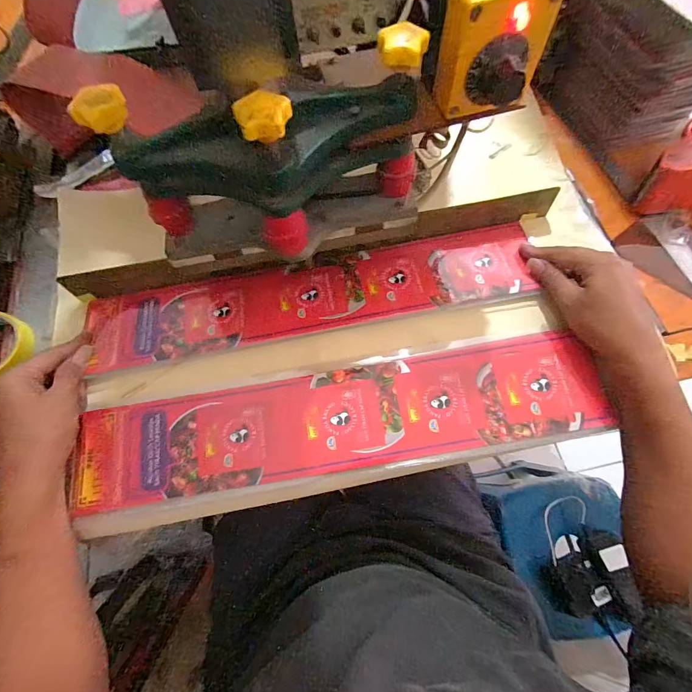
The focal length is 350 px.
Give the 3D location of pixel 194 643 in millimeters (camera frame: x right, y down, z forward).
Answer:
(-154, 303, 346)

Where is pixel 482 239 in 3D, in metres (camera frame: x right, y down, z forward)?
(0.173, -0.133, 0.448)

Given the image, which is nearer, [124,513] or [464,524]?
[124,513]

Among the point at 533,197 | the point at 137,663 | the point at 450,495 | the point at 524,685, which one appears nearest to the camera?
the point at 524,685

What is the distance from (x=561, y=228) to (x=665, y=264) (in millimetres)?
126

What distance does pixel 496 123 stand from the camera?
493 millimetres

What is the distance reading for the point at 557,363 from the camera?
37.0 centimetres

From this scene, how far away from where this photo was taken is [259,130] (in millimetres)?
234

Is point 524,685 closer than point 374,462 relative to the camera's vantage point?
Yes

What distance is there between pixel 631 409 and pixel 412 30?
37.5 cm

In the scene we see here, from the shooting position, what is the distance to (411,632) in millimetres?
295

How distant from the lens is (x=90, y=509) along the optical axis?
34.8cm

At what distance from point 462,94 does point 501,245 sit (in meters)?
0.198

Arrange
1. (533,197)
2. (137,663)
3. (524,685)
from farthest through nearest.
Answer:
(533,197) → (137,663) → (524,685)

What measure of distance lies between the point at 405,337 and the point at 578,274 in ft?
0.610

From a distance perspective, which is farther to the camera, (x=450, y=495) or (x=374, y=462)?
(x=450, y=495)

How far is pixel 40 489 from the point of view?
311 millimetres

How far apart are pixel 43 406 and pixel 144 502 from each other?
0.130 meters

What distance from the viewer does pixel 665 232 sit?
43.2 centimetres

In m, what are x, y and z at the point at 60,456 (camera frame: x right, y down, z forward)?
(-0.268, 0.105, 0.329)

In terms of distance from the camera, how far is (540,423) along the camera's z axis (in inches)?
13.92

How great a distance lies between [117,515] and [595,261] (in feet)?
1.769

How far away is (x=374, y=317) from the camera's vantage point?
16.14 inches
